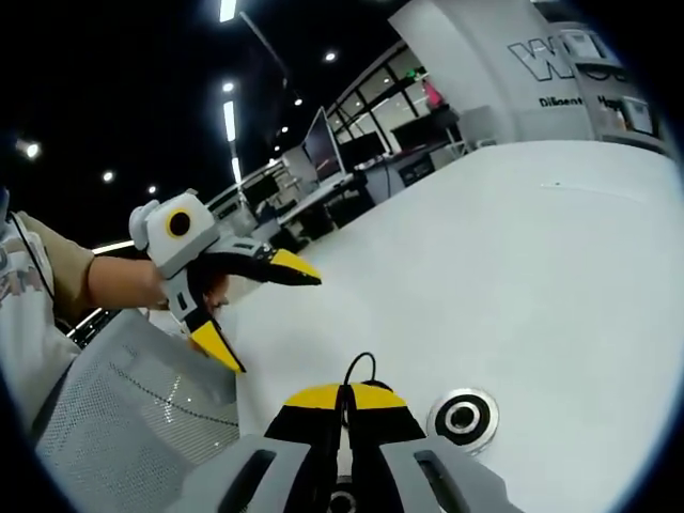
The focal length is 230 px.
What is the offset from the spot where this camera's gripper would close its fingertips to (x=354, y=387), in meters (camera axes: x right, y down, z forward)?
(0.000, -0.008, -0.031)

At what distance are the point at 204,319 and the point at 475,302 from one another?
0.748 feet

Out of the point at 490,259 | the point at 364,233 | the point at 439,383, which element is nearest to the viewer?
the point at 439,383

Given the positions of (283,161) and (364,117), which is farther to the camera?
(283,161)

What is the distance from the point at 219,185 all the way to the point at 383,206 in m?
4.389

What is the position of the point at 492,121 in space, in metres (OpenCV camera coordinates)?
(1.311, -1.329, 1.359)

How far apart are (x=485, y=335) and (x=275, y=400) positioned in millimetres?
198

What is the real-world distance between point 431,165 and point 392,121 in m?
1.651

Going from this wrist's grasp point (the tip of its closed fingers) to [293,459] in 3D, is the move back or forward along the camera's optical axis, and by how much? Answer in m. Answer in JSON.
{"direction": "back", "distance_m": 0.082}

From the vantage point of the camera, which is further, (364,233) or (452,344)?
(364,233)

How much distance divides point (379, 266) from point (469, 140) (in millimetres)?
2169

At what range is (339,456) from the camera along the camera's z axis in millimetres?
116

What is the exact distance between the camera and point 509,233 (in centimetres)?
22.7

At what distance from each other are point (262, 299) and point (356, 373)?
1.052 feet

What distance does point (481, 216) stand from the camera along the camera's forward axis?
0.295 meters

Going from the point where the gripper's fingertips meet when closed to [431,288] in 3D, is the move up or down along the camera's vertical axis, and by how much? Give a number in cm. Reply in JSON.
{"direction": "up", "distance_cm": 4.3}

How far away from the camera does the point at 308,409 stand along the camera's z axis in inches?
2.87

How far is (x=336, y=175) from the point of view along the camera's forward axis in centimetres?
65.3

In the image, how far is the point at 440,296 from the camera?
20.8cm

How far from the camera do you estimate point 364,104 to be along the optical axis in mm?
2890

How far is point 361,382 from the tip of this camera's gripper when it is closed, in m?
0.050

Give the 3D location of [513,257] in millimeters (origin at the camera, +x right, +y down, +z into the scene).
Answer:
(180, -14, 192)

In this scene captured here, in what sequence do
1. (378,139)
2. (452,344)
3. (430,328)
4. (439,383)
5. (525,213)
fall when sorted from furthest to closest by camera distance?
(378,139), (525,213), (430,328), (452,344), (439,383)

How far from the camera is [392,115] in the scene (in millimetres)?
2695

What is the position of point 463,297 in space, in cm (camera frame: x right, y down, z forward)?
(11.1, 2.5, 19.0)

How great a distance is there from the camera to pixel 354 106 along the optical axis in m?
3.062

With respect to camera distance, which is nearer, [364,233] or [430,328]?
[430,328]
